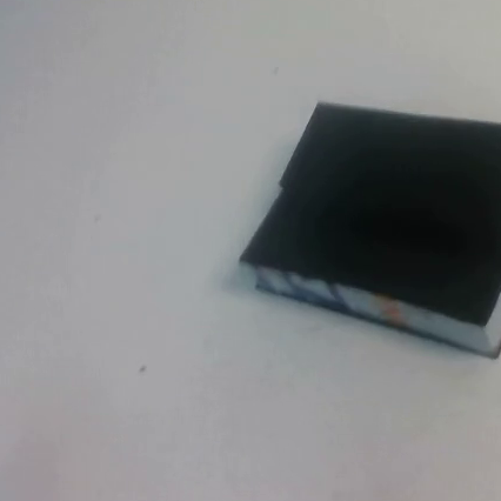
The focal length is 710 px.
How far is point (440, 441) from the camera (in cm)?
38.0
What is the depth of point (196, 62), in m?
0.646
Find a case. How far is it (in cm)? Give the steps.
Pixel: (413, 221)
Edges: (371, 320), (432, 117)
Size in pixels = sqrt((432 - 371)^2 + (320 - 117)^2) = 212 px
True size ≈ 13.0 cm
Depth = focal length * true size / size in pixels = 710 * 13.0 / 212 = 43.5 cm
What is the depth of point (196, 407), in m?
0.448
